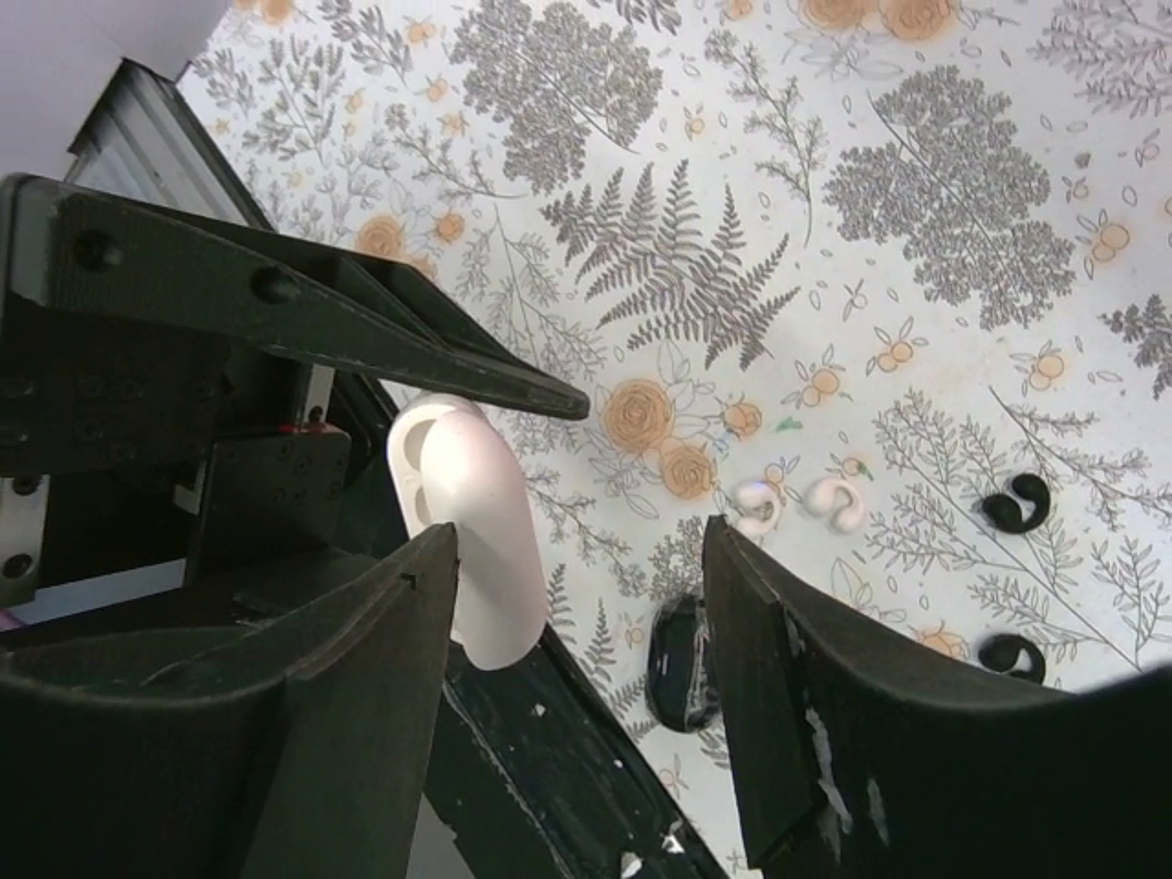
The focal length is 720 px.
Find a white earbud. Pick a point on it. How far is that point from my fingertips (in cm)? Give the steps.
Where the fingertips would meet: at (579, 540), depth ~ 14.9 cm
White earbud: at (819, 502), depth ~ 34.1 cm
Ahead = object depth - fingertip depth = 34.1 - 14.9 = 19.2 cm
Right of the fingertips ~ 11.2 cm
Down from the fingertips ~ 0.7 cm
Straight-line distance = sqrt(ahead**2 + right**2 + down**2) = sqrt(19.2**2 + 11.2**2 + 0.7**2) = 22.2 cm
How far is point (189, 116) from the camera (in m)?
0.561
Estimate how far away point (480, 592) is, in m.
0.176
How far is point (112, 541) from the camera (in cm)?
18.7
